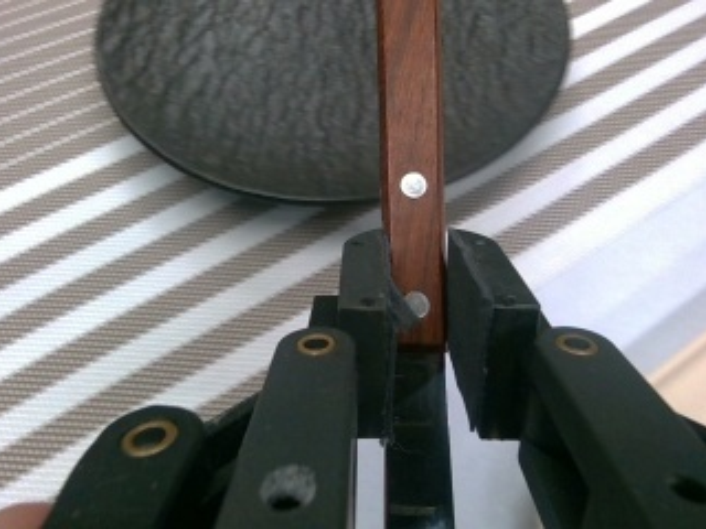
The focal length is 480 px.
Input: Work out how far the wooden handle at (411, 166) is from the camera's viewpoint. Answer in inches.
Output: Estimated at 4.0 in.
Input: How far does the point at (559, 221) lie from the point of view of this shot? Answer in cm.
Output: 19.0 cm from the camera.
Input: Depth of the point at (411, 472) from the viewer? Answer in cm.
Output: It's 8.4 cm away.
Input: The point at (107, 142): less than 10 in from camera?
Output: Yes.
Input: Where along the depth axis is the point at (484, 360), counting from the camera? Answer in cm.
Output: 7.7 cm, roughly.
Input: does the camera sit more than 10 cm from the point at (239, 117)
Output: Yes.
